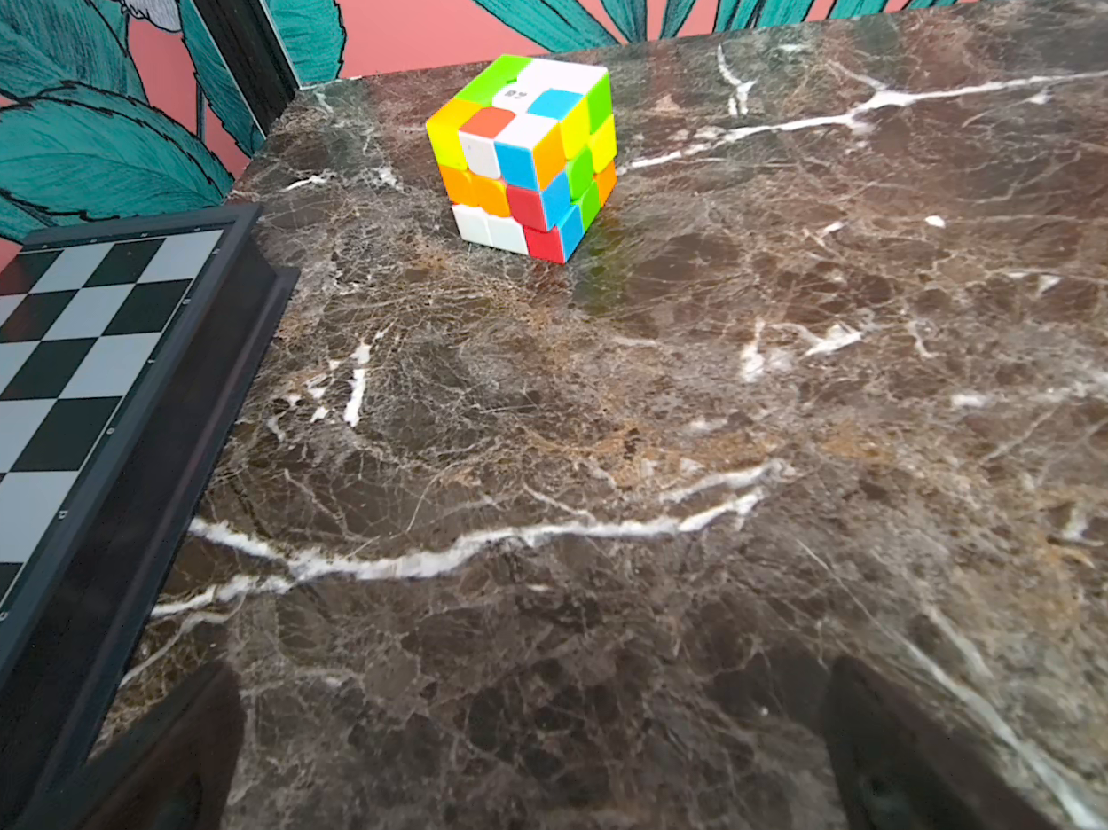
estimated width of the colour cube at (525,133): 0.08 m
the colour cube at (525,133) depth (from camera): 0.22 m
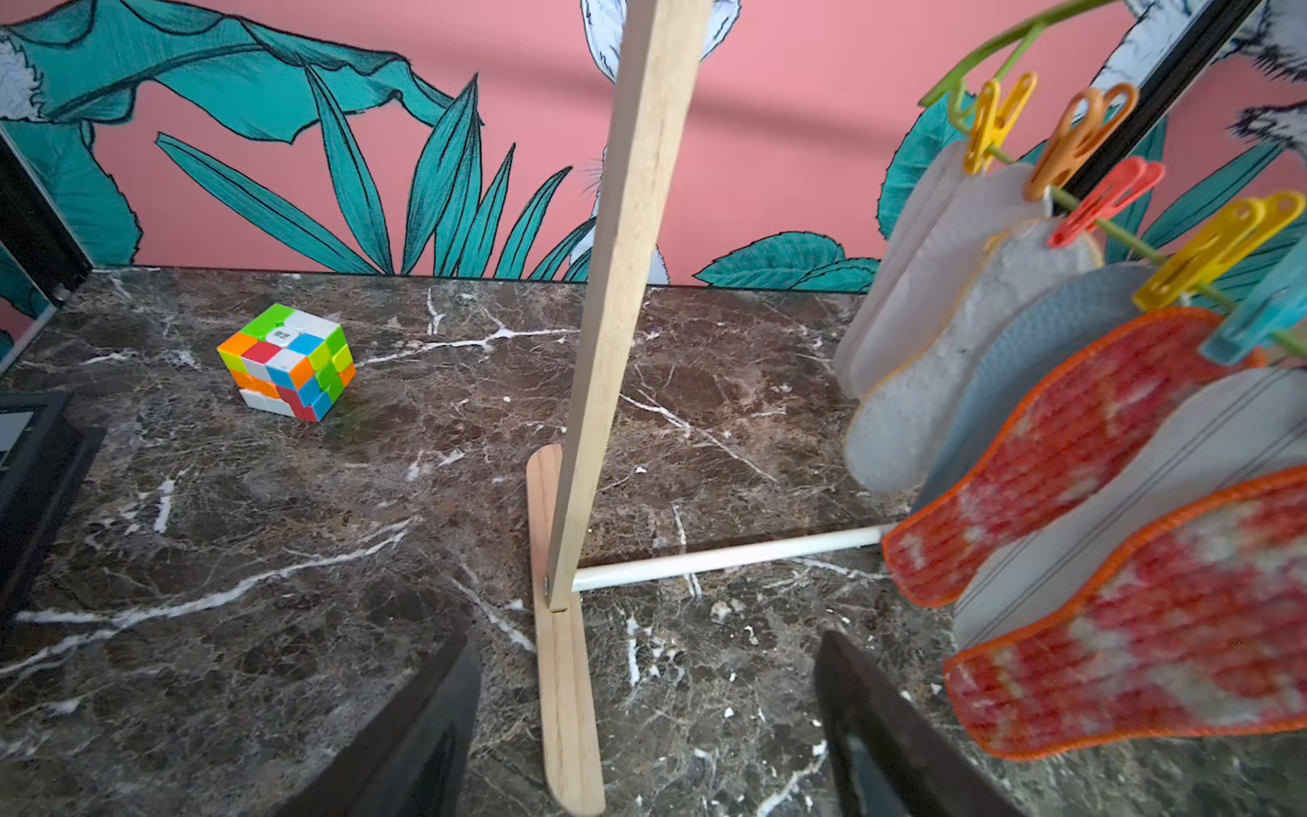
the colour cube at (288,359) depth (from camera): 0.33 m
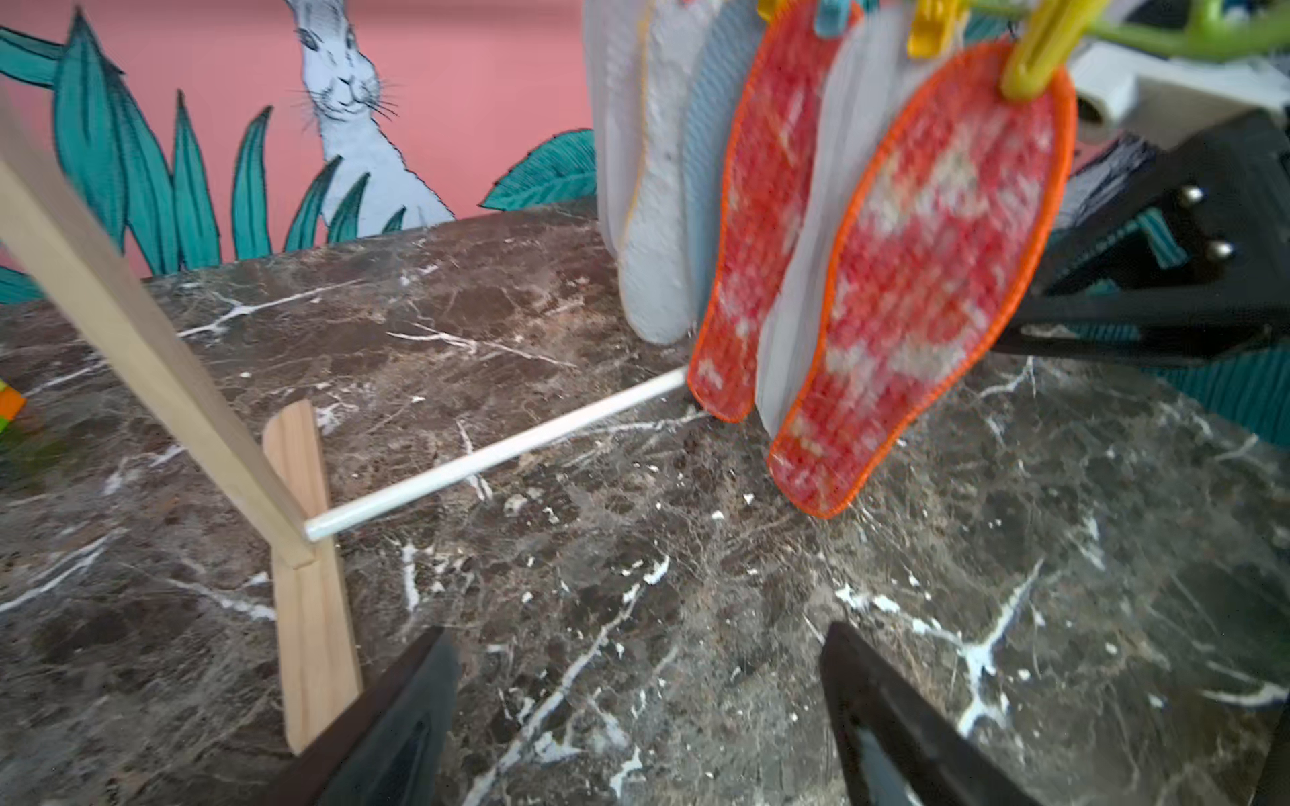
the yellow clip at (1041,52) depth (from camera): 0.14 m
